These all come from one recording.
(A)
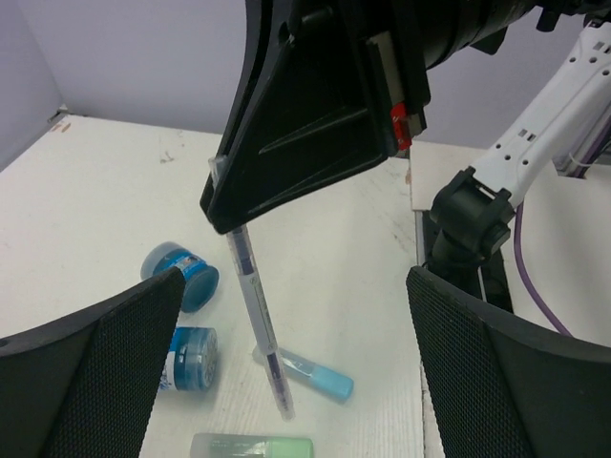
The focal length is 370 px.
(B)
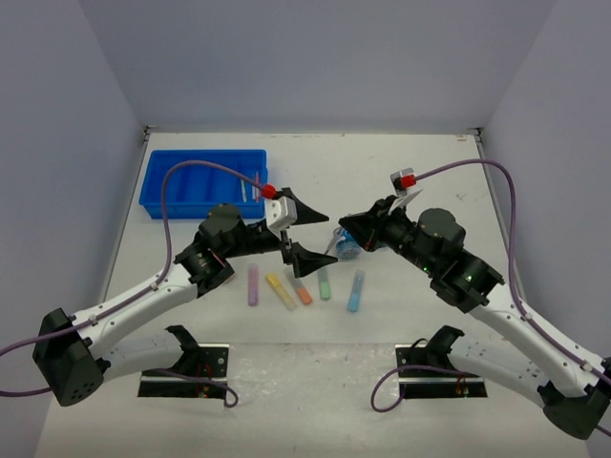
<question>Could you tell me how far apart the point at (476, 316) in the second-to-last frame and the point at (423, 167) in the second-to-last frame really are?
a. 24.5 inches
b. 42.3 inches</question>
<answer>a.</answer>
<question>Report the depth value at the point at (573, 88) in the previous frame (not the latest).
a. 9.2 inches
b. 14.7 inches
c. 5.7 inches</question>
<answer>b.</answer>
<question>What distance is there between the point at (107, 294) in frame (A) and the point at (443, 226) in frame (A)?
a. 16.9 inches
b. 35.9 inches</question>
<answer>a.</answer>
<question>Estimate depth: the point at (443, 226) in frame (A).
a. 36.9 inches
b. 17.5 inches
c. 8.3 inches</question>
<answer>b.</answer>
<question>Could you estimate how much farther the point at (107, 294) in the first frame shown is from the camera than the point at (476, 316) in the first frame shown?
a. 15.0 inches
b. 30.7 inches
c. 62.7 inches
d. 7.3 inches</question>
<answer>a.</answer>
